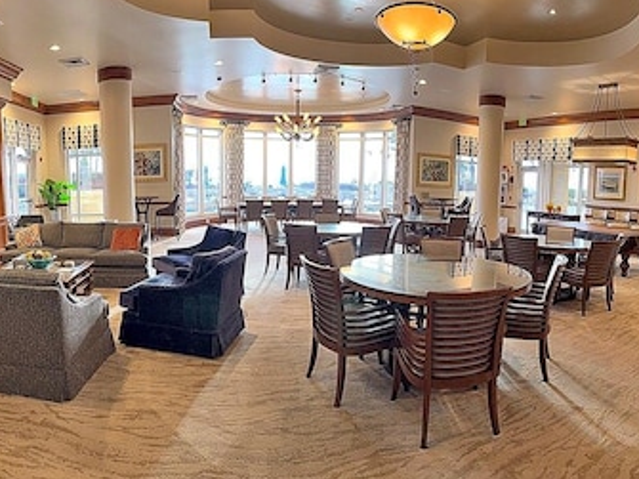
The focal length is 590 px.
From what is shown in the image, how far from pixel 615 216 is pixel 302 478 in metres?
11.0

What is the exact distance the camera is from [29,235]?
8408 mm

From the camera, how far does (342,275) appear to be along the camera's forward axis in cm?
423

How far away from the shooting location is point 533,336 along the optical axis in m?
4.10

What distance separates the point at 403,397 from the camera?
400 centimetres

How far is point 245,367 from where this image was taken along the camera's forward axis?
15.5ft

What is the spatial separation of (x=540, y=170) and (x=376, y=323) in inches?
453

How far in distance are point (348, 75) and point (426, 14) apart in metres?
4.73

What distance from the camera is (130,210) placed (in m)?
10.4

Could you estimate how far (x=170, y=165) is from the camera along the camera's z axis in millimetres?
14152

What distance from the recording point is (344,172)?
55.0 feet

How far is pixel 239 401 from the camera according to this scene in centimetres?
407

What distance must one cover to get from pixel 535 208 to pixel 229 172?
322 inches

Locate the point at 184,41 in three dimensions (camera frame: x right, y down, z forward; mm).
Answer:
(-1605, -2449, 7759)

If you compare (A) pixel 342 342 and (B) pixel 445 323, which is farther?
(A) pixel 342 342

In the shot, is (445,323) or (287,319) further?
(287,319)

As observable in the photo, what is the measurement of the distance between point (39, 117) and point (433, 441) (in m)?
14.0

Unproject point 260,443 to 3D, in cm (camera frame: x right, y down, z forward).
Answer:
(-31, 115, 344)

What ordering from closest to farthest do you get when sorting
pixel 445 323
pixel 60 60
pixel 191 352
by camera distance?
pixel 445 323, pixel 191 352, pixel 60 60

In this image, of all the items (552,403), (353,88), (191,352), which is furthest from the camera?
(353,88)

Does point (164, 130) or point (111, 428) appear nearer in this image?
point (111, 428)

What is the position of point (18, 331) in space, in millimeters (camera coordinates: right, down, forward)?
(-1891, 591, 4256)

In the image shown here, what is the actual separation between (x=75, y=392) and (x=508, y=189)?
1251 cm
